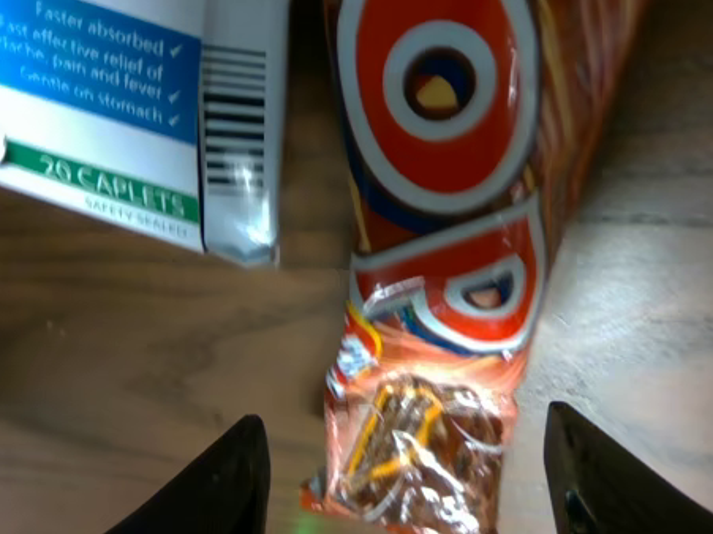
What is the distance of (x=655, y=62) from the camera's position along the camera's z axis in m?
0.07

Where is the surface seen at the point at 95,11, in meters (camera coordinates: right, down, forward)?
(-0.032, -0.031, 0.065)

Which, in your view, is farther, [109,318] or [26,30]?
[109,318]

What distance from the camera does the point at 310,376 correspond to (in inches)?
5.43

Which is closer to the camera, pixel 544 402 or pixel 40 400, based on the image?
pixel 544 402

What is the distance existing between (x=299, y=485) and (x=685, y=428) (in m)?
0.12

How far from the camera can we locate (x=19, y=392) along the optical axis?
182 mm

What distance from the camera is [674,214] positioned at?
8.6cm

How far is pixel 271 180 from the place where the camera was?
0.08 m

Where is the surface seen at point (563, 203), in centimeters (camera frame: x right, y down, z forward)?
(3.0, -0.9, 7.3)

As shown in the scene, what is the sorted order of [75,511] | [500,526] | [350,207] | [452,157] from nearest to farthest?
[452,157] → [350,207] → [500,526] → [75,511]

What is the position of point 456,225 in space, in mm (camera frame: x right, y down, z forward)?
(13, -6, 67)

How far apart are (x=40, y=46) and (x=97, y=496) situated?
0.671 feet

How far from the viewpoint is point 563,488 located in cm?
8.2

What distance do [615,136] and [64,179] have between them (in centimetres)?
8.8

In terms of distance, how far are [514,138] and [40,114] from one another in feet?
0.22

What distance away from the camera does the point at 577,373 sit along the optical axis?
11.3 cm

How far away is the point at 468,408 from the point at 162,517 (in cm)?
5.6

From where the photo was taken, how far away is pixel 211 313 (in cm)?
13.3

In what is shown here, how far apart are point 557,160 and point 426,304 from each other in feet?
0.09

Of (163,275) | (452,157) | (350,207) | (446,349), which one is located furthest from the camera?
(163,275)

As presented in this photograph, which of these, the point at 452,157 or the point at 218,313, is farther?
the point at 218,313

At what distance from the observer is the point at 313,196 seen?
0.10 metres
